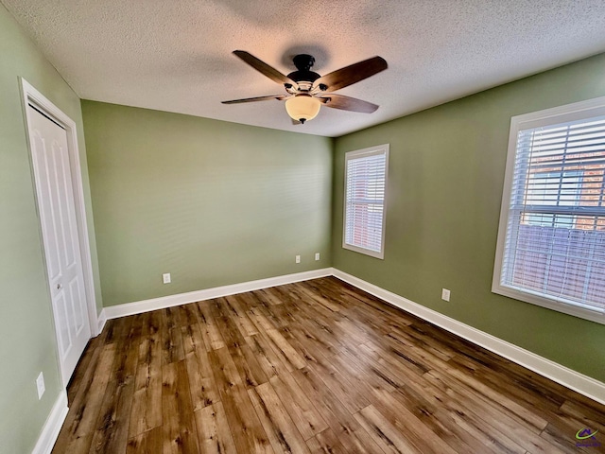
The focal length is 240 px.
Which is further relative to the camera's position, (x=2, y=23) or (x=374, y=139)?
(x=374, y=139)

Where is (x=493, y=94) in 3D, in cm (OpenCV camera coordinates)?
(174, -121, 218)

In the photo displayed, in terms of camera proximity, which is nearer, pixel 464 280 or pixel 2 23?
pixel 2 23

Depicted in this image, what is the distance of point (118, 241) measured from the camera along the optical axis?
2793 mm

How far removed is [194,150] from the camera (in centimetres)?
308

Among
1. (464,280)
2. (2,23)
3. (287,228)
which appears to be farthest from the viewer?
(287,228)

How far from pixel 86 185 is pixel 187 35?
6.60 feet

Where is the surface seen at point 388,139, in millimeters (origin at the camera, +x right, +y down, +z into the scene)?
(1158, -1170, 3211)

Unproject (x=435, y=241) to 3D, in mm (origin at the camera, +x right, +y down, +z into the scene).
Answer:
(1515, 167, 2736)

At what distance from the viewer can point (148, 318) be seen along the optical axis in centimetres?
283

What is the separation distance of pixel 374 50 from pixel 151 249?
308cm

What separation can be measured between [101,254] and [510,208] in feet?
13.8

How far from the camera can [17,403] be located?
117cm

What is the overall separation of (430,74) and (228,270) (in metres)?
3.21

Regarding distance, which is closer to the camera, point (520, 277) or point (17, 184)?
point (17, 184)

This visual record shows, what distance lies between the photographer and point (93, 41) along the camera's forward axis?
156cm

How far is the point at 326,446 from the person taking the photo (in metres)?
1.38

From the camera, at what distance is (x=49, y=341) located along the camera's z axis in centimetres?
153

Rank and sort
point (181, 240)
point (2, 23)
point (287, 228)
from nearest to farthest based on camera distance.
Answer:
point (2, 23), point (181, 240), point (287, 228)

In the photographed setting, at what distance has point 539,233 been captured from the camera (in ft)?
6.47

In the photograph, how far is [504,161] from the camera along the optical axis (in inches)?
84.1

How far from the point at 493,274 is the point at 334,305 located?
1.78m

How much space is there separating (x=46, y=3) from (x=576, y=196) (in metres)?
3.52
